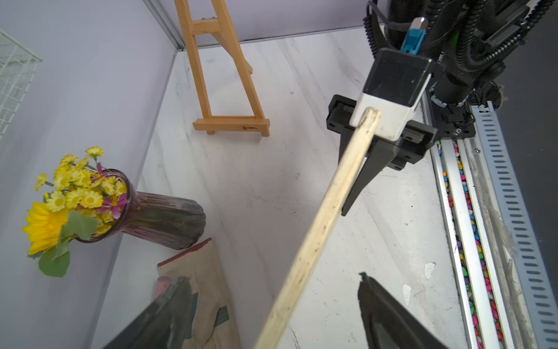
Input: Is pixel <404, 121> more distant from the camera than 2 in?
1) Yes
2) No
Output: 1)
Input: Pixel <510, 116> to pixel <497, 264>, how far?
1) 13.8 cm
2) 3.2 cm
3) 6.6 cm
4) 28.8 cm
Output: 4)
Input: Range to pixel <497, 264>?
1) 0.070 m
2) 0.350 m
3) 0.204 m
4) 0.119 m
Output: 2)
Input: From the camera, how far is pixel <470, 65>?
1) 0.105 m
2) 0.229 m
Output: 2)
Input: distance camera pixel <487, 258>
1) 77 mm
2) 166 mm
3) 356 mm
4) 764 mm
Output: 3)
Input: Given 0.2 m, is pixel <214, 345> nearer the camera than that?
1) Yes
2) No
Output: 2)
